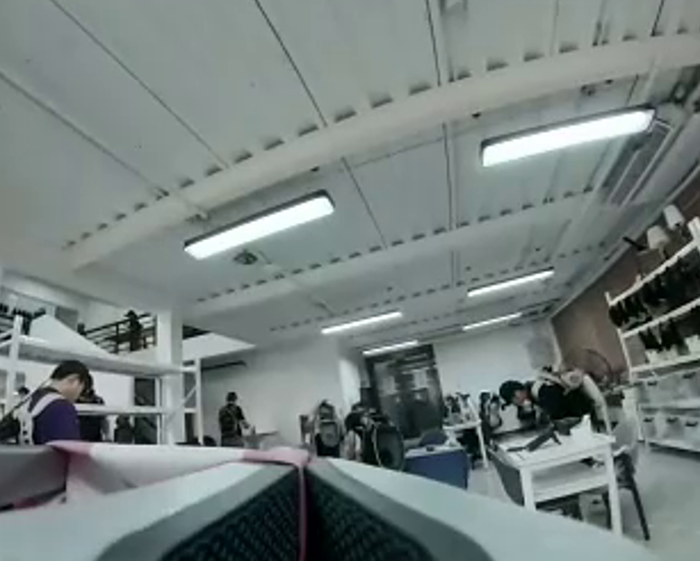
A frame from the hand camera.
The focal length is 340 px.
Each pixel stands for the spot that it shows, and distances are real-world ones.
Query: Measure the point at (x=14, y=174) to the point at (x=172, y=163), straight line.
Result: 1.20 m
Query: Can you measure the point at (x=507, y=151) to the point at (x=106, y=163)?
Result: 2.61 m
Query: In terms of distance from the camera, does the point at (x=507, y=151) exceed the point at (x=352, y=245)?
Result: No
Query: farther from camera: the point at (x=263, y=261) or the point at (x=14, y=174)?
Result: The point at (x=263, y=261)
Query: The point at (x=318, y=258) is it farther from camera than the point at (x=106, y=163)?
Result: Yes
